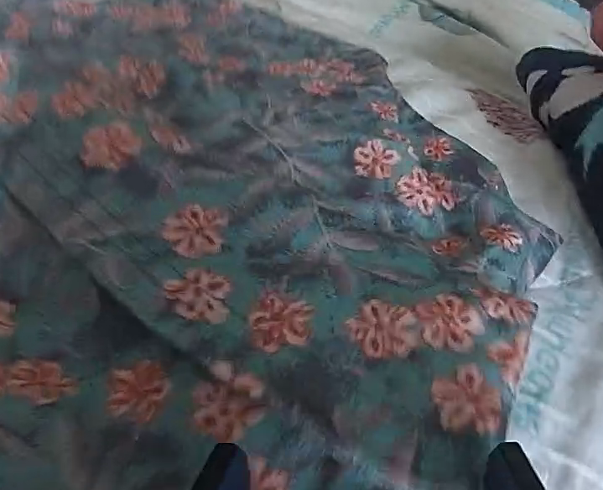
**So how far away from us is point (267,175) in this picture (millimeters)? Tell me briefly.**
In this image, the depth of point (267,175) is roughly 202 mm.

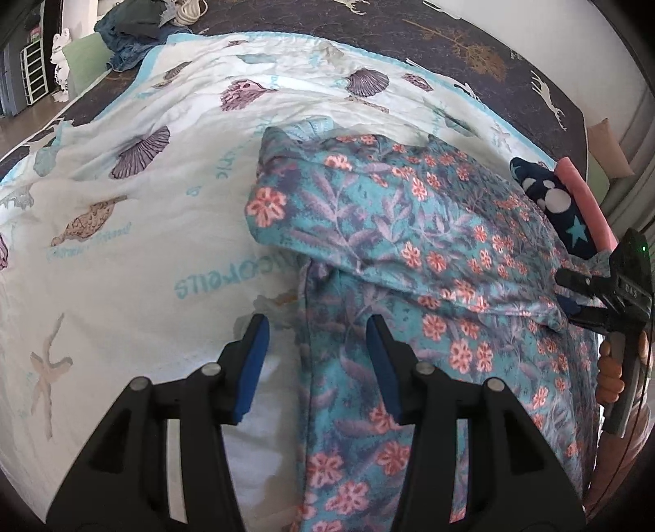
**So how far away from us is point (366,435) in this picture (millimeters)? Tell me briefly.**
In this image, the depth of point (366,435) is roughly 94 mm.

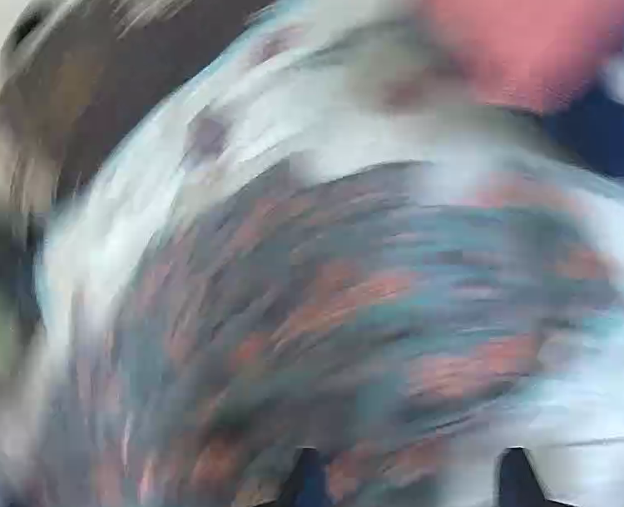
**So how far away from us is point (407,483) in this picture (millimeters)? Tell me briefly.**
In this image, the depth of point (407,483) is roughly 143 mm.

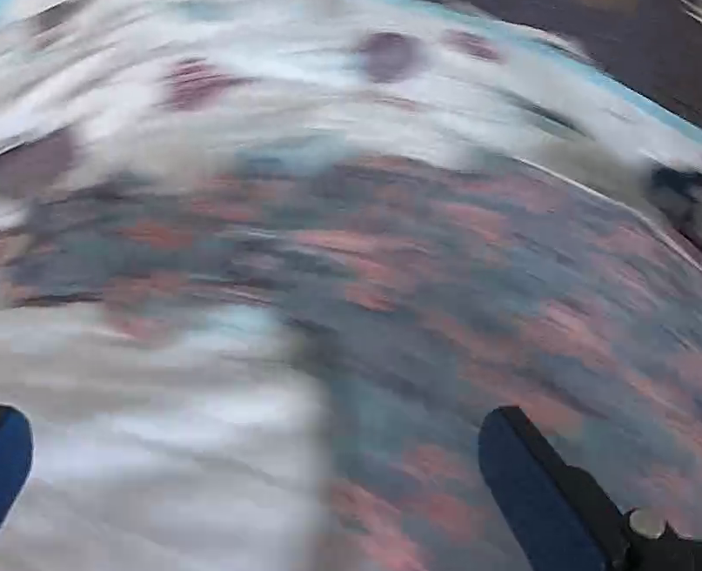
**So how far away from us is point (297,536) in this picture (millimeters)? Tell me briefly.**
In this image, the depth of point (297,536) is roughly 177 mm.

